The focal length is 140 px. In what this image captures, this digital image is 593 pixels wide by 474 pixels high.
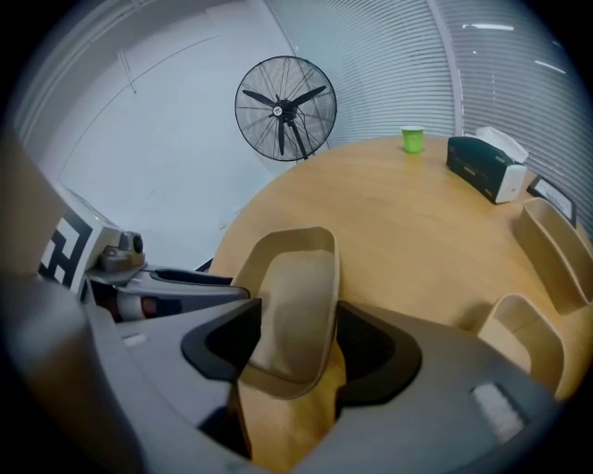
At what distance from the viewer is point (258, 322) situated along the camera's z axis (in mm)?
86

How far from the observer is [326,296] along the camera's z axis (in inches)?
4.88

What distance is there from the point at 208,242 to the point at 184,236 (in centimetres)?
26.5

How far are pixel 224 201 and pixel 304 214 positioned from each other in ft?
4.402

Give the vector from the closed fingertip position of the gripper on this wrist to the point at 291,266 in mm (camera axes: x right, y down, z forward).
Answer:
(-2, -17, 45)

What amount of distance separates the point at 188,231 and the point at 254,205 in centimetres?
136.7

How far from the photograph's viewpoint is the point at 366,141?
21.17 inches

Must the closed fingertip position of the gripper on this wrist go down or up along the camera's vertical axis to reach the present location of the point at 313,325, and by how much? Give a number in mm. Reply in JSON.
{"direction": "down", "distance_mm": 30}

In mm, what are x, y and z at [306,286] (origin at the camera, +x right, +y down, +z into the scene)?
(7, 53, 135)

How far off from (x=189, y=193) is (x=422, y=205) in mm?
1608

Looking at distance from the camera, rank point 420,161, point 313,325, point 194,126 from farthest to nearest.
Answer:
point 194,126 > point 420,161 > point 313,325

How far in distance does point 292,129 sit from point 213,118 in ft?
2.361

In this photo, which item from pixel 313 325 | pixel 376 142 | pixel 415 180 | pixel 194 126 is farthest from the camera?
pixel 194 126

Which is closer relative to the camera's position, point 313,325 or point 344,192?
point 313,325

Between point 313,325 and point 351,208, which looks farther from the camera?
point 351,208

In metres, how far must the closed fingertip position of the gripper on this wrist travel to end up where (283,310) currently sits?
0.032

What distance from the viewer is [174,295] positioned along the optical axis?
2.87 inches

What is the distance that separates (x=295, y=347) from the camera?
0.349 feet

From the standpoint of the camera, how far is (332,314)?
0.093m

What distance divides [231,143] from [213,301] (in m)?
1.442

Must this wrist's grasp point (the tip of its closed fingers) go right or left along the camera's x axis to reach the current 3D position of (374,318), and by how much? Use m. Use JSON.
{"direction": "right", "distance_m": 0.044}

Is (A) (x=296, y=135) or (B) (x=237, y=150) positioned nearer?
(A) (x=296, y=135)

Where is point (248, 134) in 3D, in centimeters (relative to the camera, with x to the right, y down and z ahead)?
(-40.9, -80.7, 96.0)

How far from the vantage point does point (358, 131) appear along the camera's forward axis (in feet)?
2.810

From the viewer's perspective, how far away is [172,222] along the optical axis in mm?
1151

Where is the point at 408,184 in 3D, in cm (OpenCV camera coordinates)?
(21.5, -9.8, 22.8)

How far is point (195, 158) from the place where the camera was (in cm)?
100.3
